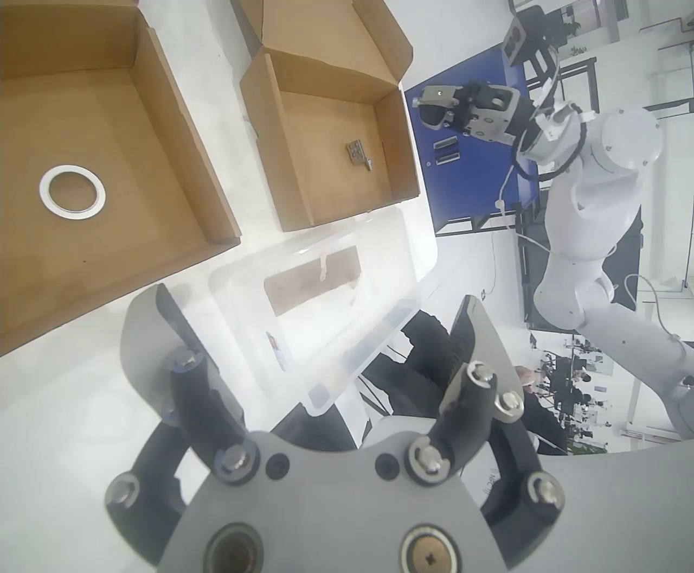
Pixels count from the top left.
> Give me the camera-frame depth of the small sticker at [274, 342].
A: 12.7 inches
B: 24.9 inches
A
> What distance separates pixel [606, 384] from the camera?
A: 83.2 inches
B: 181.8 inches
B
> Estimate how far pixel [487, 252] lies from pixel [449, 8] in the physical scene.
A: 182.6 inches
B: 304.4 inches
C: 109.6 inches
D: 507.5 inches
C
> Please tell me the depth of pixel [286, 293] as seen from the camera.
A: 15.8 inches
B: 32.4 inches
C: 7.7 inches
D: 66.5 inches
A
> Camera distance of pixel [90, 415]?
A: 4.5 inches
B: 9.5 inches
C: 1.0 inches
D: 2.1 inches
B
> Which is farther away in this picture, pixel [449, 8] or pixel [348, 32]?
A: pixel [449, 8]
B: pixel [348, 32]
A
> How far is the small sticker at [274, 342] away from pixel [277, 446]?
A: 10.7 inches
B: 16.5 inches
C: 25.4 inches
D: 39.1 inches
A
